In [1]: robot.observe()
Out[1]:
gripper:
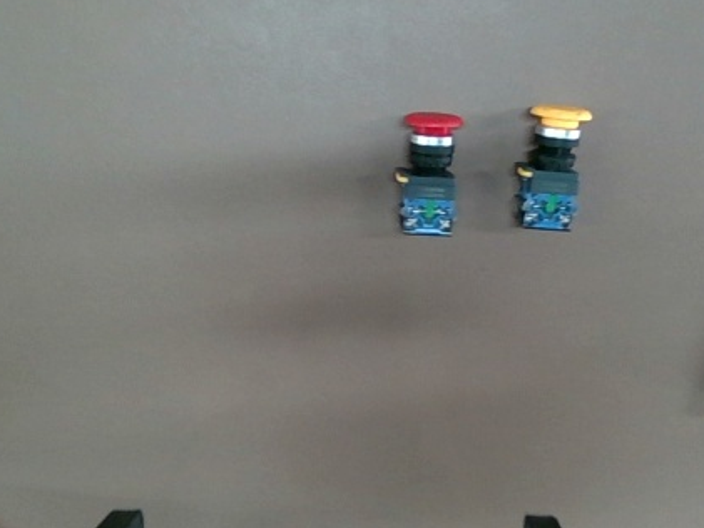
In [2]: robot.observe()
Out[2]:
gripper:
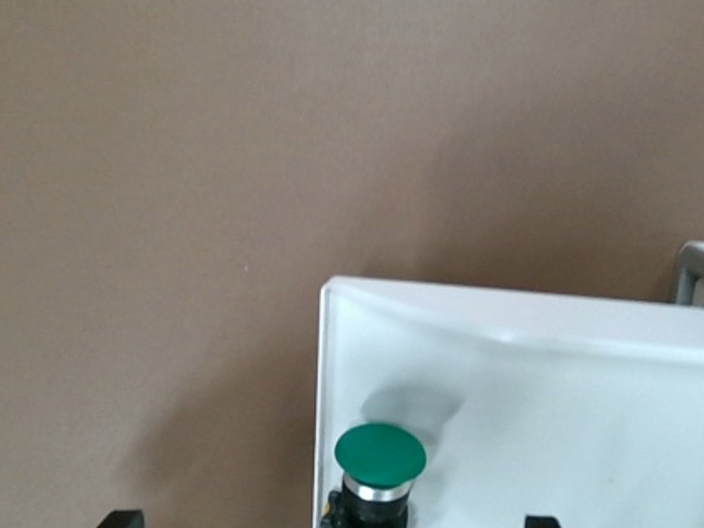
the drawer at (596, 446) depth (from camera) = 256 millimetres
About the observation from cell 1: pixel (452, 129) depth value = 435 millimetres
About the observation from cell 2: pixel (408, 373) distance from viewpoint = 271 millimetres
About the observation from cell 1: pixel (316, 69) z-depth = 430 millimetres
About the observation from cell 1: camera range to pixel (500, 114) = 435 millimetres
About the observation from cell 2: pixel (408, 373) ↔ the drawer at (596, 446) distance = 82 millimetres
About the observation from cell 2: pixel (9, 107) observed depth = 349 millimetres
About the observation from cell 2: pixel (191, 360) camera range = 376 millimetres
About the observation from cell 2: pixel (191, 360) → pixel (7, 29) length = 195 millimetres
